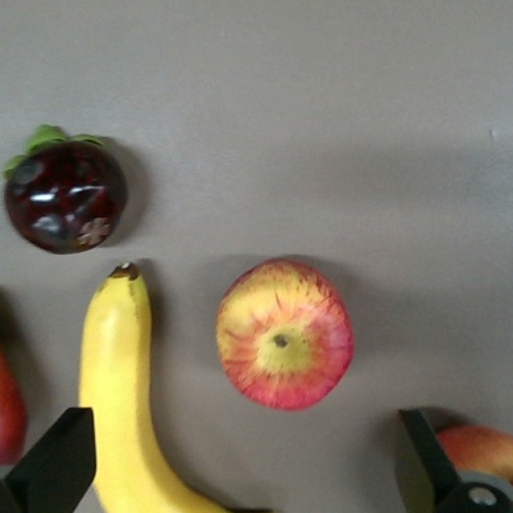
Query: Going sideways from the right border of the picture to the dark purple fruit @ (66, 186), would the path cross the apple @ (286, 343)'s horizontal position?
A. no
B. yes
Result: B
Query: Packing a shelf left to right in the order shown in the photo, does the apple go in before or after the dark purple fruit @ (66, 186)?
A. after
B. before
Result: A
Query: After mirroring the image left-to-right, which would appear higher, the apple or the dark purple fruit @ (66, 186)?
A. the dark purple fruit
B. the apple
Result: A
